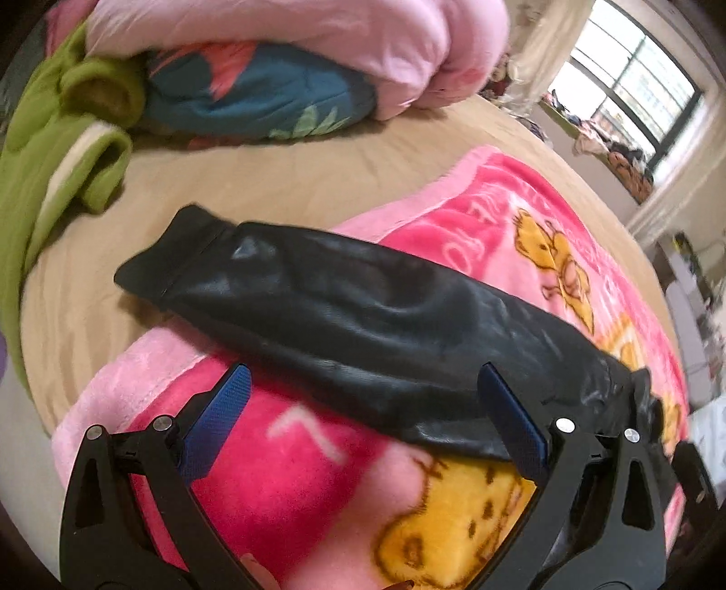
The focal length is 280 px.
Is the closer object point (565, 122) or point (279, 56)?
point (279, 56)

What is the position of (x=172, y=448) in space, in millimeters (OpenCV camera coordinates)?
(-53, 44, 55)

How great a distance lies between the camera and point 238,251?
0.171 m

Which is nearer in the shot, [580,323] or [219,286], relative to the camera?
[219,286]

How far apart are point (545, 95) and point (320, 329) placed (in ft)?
9.584

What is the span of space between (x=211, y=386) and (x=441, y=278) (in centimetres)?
19.2

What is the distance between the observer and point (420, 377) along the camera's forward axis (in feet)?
0.555

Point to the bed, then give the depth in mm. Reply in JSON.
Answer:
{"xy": [281, 181], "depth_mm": 284}

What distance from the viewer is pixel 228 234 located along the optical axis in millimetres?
175

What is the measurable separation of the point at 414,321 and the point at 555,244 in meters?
0.376

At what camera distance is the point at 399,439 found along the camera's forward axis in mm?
149

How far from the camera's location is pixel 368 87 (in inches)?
12.77

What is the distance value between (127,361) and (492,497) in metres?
0.261

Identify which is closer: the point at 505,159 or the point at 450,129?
the point at 505,159

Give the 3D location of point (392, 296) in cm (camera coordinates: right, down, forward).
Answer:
(2.2, 0.5, 20.1)

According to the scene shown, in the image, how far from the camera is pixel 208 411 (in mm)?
73

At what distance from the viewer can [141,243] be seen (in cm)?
18.6

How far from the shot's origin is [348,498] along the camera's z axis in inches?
4.88
